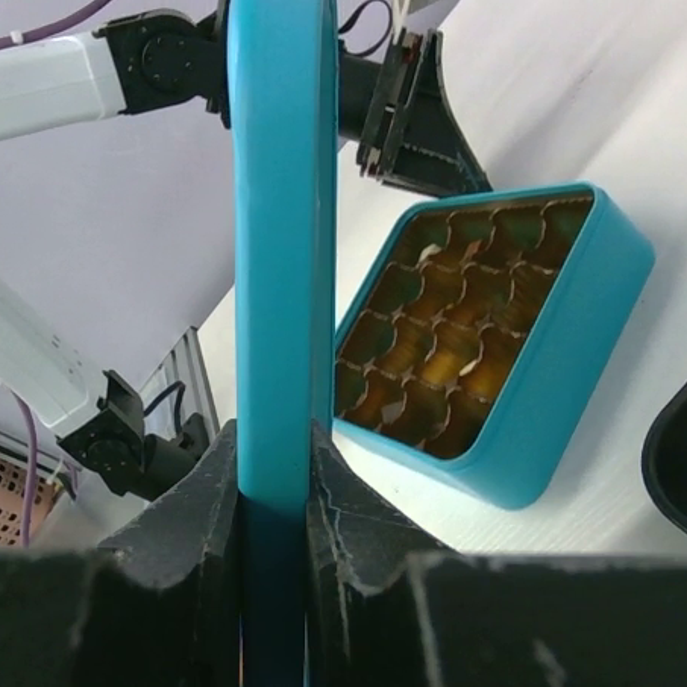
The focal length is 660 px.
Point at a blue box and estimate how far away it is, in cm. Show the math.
Position in the image: (486, 317)
Opposite edges: (414, 467), (548, 187)
Span in pixels = √((548 - 414)² + (467 - 187)²) = 310 px
Actual span ≈ 18.5 cm
Depth = focal length · actual span / span in pixels = 660 · 18.5 / 310 = 39.4 cm
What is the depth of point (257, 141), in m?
0.08
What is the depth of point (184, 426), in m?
0.76
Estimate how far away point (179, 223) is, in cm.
87.0
